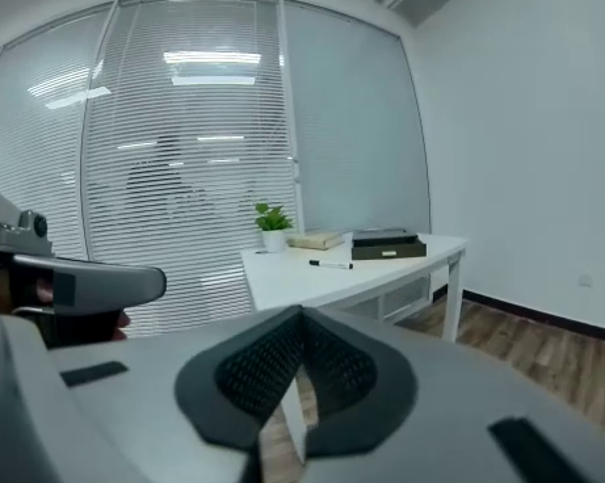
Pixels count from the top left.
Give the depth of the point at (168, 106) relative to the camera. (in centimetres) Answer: Roughly 70 centimetres
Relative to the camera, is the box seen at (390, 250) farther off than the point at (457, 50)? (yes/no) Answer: No
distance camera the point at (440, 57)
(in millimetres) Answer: Roughly 963 millimetres
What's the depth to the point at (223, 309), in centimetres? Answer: Roughly 94 centimetres
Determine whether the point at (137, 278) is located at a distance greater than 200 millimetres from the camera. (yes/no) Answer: No
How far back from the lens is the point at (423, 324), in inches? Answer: Roughly 50 inches
